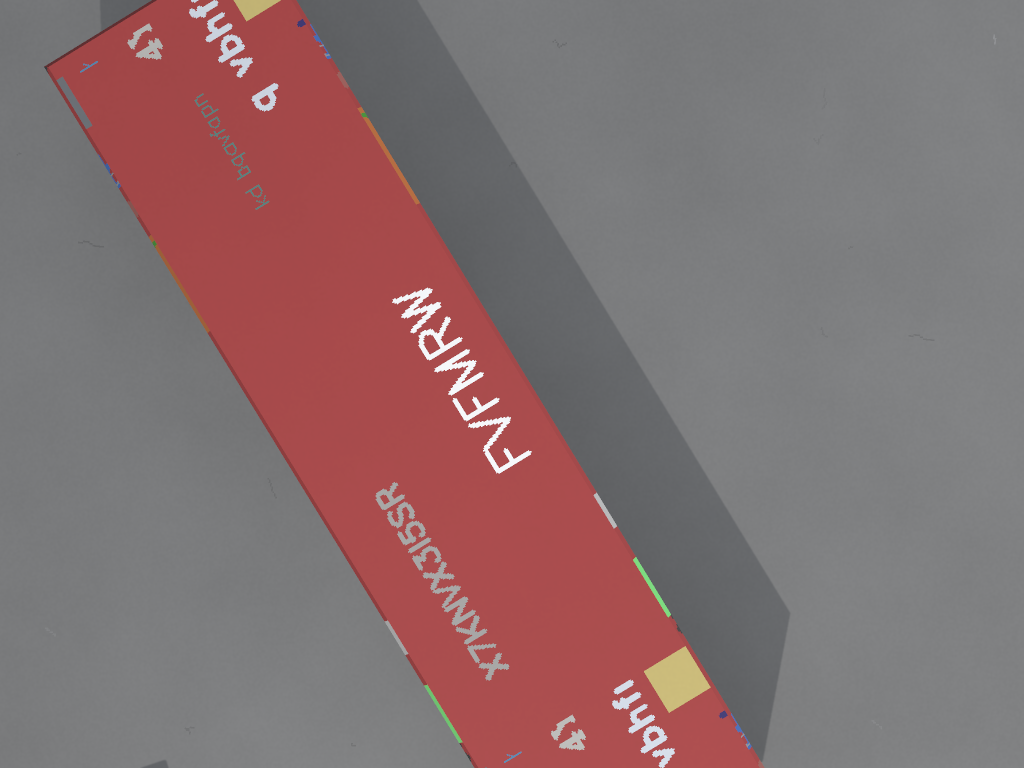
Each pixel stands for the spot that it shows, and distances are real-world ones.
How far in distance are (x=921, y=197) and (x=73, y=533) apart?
0.197m

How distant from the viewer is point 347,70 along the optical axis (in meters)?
0.277

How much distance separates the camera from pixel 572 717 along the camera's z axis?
0.798 ft

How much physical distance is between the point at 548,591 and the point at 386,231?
0.074 meters

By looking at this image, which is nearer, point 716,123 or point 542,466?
point 542,466

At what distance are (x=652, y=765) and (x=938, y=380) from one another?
10.4cm

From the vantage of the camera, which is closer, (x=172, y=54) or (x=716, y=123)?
(x=172, y=54)

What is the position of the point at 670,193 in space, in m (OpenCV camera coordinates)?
(0.034, -0.041, 0.278)

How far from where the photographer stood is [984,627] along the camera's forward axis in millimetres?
279

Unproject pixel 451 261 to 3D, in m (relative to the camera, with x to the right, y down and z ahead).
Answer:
(-0.011, -0.023, 0.242)

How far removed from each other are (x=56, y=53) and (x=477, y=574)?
14.5 cm

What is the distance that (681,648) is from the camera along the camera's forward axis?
0.243 metres

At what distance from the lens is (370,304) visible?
0.794ft

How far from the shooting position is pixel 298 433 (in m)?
0.242

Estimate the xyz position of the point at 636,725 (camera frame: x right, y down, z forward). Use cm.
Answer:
(2.3, 6.4, 24.3)

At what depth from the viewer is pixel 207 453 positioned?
0.279 meters

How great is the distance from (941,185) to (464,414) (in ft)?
0.386

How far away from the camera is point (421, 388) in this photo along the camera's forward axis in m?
0.242

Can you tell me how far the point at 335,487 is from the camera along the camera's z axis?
243 millimetres
